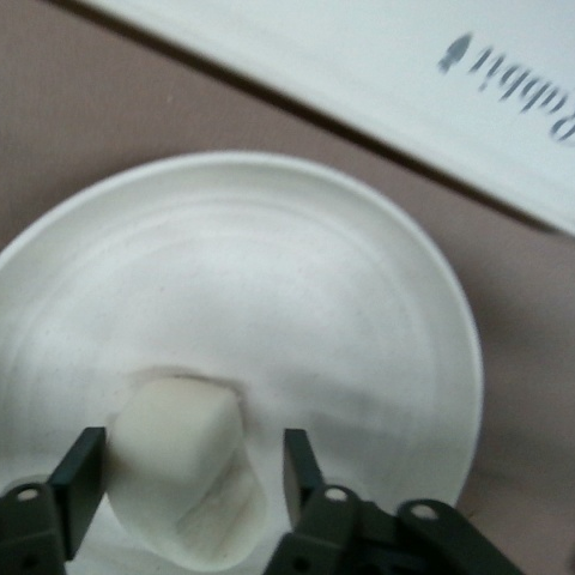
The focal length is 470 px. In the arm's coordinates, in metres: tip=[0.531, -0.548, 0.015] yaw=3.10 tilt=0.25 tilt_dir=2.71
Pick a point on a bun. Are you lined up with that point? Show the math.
Bun: at (179, 460)
Spot straight below the gripper: (193, 468)
Gap right in the picture ≈ -0.008 m
Gap up in the picture ≈ 0.016 m
Picture right, in the arm's axes = (cos(yaw), sin(yaw)) = (cos(3.10), sin(3.10)) = (-0.999, 0.042)
Picture up, in the arm's axes = (-sin(yaw), cos(yaw)) = (-0.042, -0.999)
Move = gap right * picture right + gap up * picture up = -0.008 * (-0.999, 0.042) + 0.016 * (-0.042, -0.999) = (0.007, -0.016) m
New position = tip + move = (0.531, -0.548) + (0.007, -0.016) = (0.538, -0.564) m
Distance to move = sqrt(0.007^2 + (-0.016)^2) = 0.017 m
Lined up (within 0.02 m)? 0.017 < 0.02, so yes
